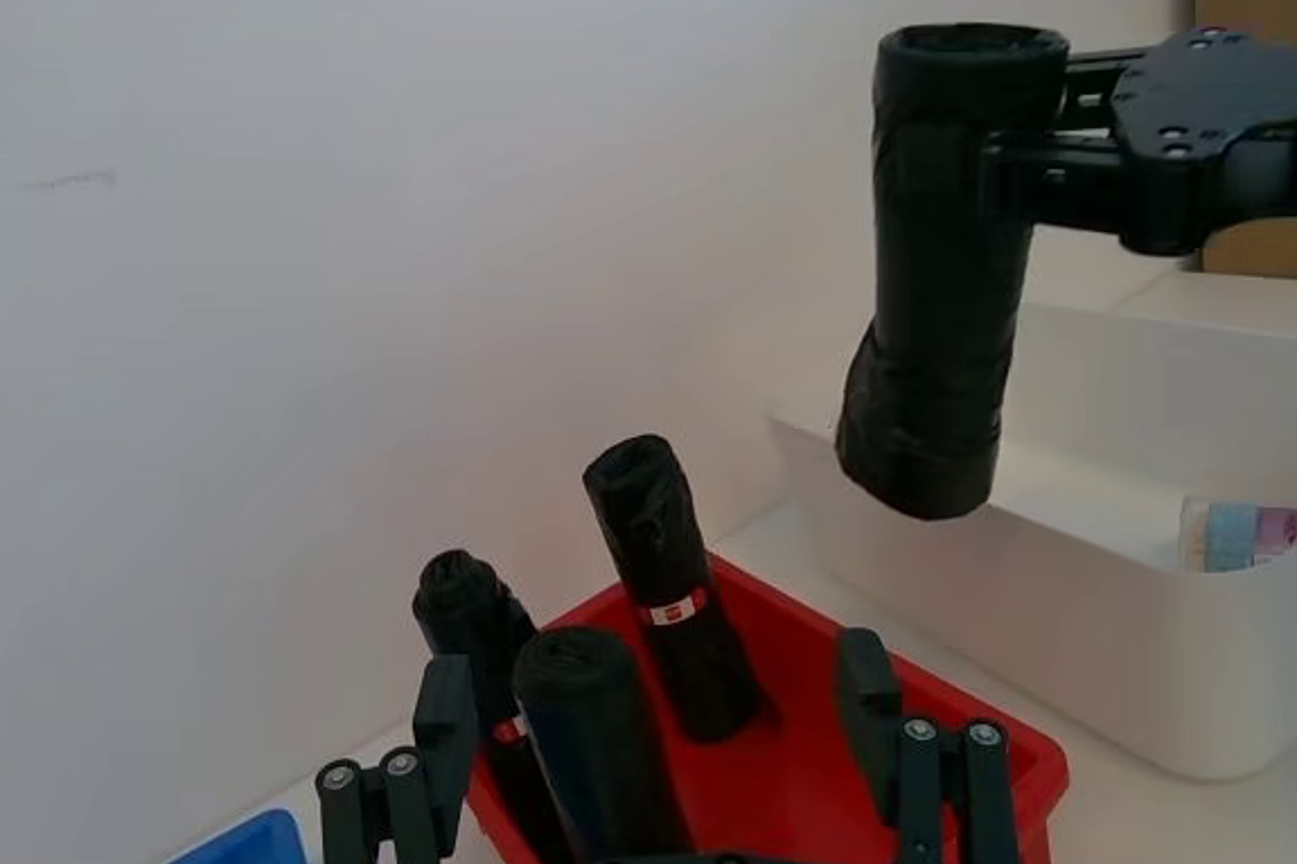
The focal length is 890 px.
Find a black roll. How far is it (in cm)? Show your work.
Pixel: (596, 738)
Endpoints: (541, 763), (655, 729)
Size in pixels = √((655 − 541)² + (763 − 729)²) = 119 px
True size ≈ 3.8 cm
Depth = focal length × true size / size in pixels = 890 × 3.8 / 119 = 28.4 cm
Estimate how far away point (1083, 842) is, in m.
0.351
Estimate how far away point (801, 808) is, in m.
0.403
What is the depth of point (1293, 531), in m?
0.412
